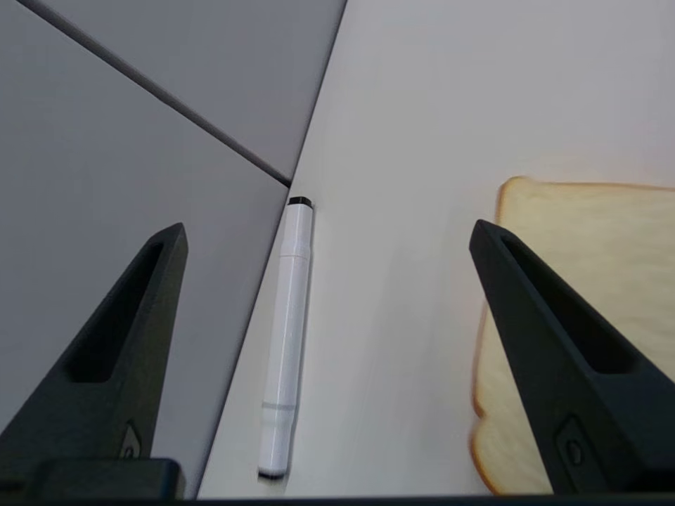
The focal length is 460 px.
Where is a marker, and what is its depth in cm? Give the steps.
Pixel: (281, 387)
Opposite edges: (271, 478), (302, 197)
Apparent size = √((302 - 271)² + (478 - 197)²) = 283 px
Physical size ≈ 16.1 cm
Distance = focal length · physical size / apparent size = 460 · 16.1 / 283 = 26.2 cm
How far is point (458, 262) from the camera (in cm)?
22.2
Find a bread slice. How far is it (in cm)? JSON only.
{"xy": [640, 243], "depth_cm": 16.6}
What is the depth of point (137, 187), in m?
0.215
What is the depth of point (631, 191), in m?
0.172
